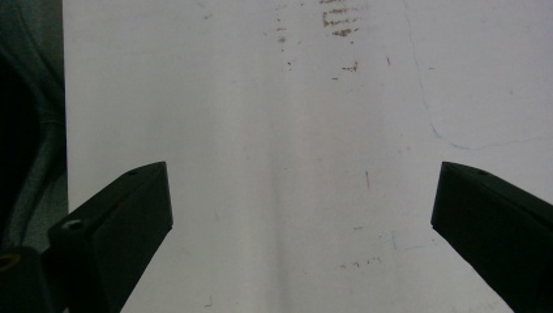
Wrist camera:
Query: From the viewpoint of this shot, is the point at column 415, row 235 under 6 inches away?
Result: no
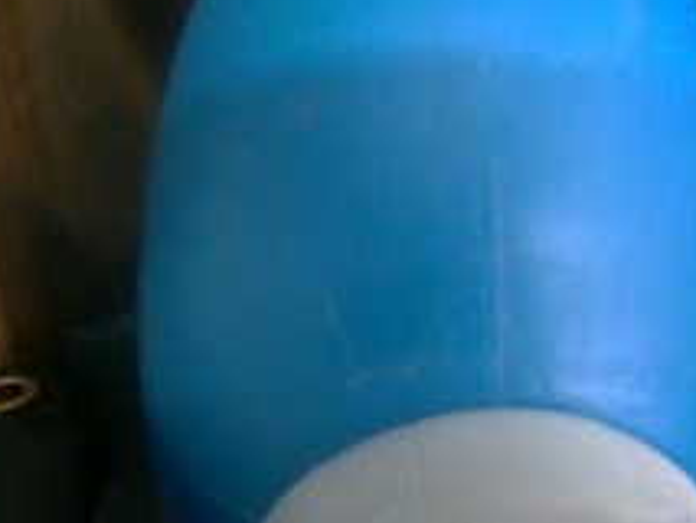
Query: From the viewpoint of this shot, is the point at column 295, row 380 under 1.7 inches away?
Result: no
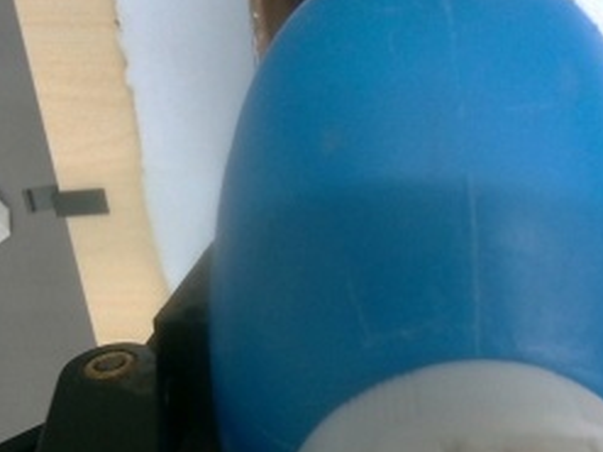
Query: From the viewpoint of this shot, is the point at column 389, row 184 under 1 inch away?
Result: no
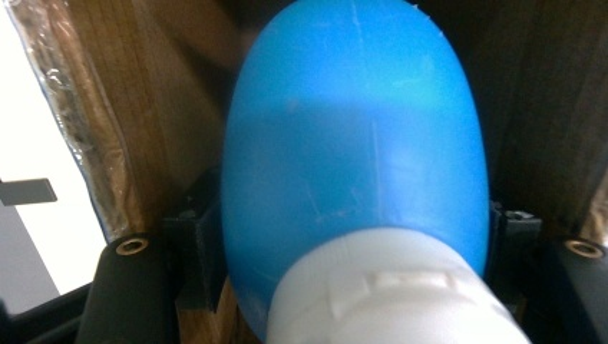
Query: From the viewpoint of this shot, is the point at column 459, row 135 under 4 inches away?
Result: yes
